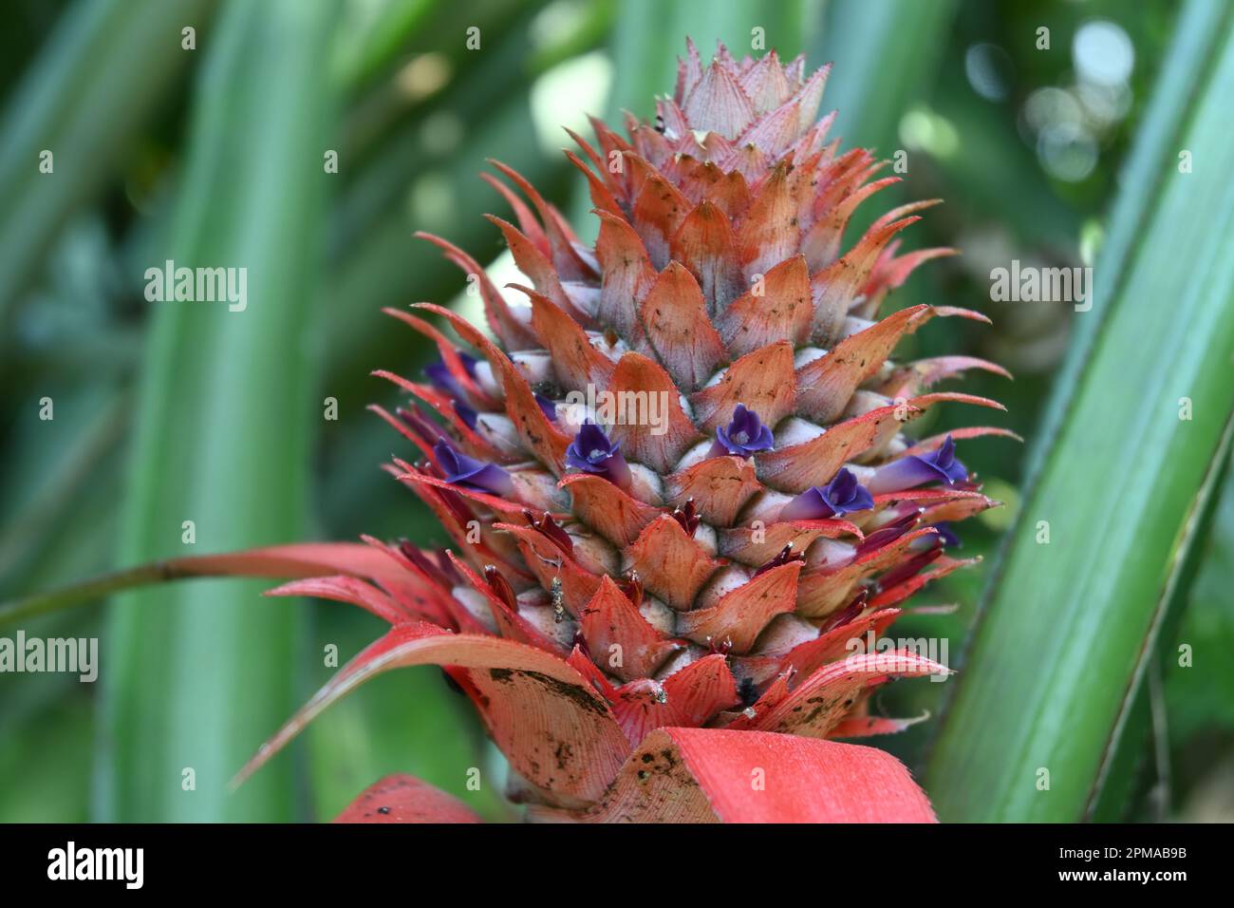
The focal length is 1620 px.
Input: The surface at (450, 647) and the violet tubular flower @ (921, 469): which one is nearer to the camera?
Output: The surface at (450, 647) is the nearer one.
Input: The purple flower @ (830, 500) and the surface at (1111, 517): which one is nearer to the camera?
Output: The purple flower @ (830, 500) is the nearer one.
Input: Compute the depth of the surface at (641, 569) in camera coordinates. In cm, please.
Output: The depth is 23.4 cm.
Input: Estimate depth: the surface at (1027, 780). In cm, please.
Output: Maybe 26.2 cm.
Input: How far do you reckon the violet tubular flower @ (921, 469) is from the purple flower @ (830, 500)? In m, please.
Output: 0.019 m or so.
